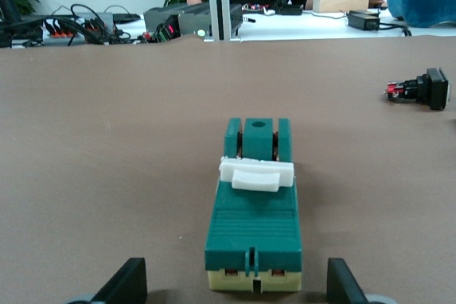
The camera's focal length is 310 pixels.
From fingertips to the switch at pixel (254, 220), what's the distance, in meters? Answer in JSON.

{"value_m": 0.039}

